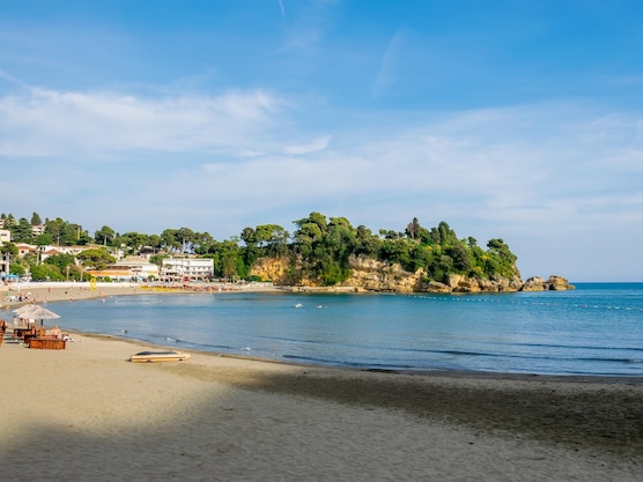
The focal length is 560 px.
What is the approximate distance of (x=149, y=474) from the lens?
879 cm

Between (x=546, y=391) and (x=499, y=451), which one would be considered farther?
(x=546, y=391)

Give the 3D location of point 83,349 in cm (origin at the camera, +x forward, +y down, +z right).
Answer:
(2718, 528, -1151)

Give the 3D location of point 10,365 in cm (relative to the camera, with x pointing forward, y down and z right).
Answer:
(2021, 450, -1115)

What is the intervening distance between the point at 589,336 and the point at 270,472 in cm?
3690

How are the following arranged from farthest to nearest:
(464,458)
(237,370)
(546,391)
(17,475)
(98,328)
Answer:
1. (98,328)
2. (237,370)
3. (546,391)
4. (464,458)
5. (17,475)

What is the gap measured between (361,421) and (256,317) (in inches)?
1804

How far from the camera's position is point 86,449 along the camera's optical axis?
1015 centimetres

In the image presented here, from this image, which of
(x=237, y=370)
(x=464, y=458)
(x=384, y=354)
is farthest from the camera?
(x=384, y=354)

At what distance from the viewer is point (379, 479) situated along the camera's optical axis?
880cm

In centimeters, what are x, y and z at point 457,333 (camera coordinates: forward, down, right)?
(4145, 695, 1020)

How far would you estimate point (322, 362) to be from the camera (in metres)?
26.9

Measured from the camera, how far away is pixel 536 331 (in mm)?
44269

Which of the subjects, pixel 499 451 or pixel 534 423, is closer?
pixel 499 451

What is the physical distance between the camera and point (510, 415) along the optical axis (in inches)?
548

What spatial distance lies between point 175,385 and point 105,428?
18.5 ft

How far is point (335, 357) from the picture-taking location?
28.7 metres

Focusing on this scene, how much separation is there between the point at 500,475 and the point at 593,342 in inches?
1211

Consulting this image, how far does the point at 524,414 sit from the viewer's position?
14.1 metres

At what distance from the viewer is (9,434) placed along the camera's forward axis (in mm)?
10909

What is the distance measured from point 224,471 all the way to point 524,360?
22.1 metres

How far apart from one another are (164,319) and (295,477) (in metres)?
48.1

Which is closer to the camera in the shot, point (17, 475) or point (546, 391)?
point (17, 475)
